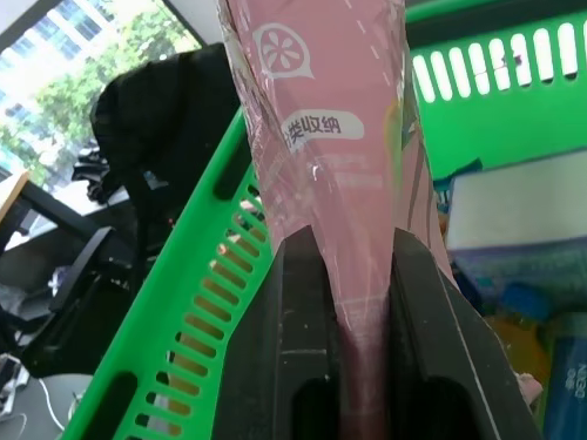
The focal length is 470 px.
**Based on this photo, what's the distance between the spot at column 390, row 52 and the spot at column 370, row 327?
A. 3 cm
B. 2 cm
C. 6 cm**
C. 6 cm

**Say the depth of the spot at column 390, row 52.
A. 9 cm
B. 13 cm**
A. 9 cm

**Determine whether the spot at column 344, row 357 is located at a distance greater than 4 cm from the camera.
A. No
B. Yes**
B. Yes

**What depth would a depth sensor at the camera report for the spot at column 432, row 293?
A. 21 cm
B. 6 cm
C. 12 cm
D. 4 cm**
B. 6 cm

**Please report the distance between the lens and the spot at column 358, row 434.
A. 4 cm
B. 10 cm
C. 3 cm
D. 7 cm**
D. 7 cm

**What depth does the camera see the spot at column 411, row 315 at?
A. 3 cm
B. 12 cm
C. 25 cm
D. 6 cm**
D. 6 cm

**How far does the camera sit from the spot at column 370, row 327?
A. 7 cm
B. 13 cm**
A. 7 cm

